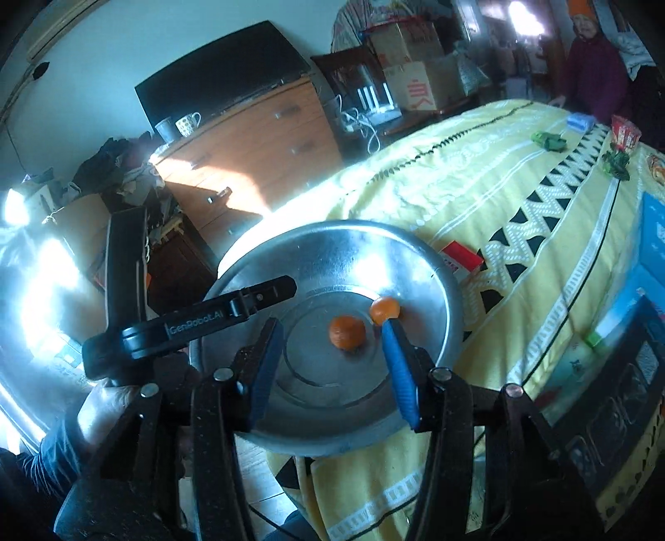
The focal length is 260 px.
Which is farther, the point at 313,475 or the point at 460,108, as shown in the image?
the point at 460,108

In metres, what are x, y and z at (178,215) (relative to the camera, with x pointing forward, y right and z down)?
(1.008, -0.680, -0.226)

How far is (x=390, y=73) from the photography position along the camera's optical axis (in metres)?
1.23

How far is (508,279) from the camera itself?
0.27m

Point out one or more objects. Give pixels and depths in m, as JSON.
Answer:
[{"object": "red-white packet", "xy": [460, 257], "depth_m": 0.304}, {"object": "large steel basin", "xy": [424, 266], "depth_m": 0.267}]

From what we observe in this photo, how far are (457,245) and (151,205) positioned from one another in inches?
46.59

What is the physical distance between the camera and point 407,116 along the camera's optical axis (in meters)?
1.27

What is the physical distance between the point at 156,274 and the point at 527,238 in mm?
1361

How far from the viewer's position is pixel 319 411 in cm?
23.5

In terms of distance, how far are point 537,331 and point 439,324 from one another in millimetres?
133

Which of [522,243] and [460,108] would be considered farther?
[460,108]

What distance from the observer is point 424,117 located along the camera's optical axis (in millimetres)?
1212

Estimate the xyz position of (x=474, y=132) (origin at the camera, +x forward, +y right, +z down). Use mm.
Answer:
(585, 426, -388)

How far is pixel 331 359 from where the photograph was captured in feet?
0.94

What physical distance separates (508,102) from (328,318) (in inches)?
44.15

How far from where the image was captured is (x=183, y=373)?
0.15m

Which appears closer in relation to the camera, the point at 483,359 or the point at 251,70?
the point at 483,359

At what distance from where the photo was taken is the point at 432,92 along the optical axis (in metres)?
1.15
